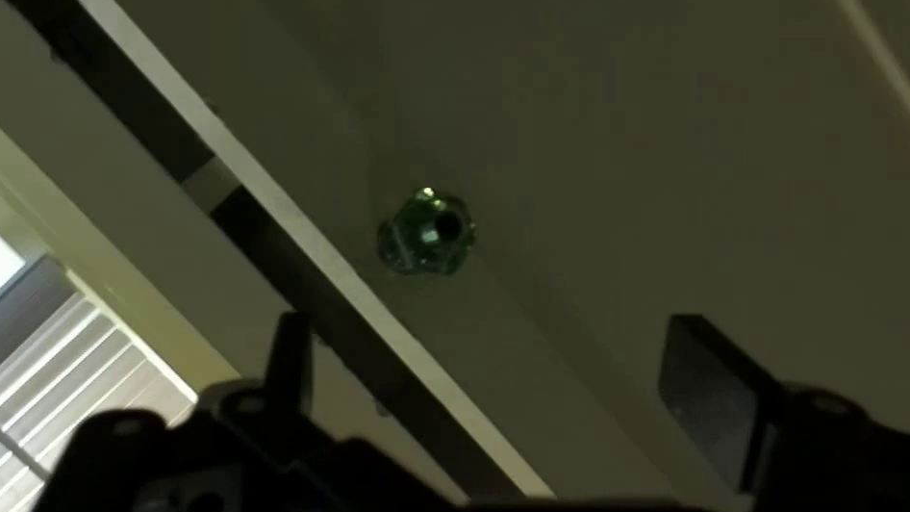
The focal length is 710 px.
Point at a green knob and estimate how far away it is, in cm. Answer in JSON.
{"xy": [427, 237], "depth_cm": 20.7}
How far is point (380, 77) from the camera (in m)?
0.245
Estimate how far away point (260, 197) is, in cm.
22.4
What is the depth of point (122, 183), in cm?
36.0
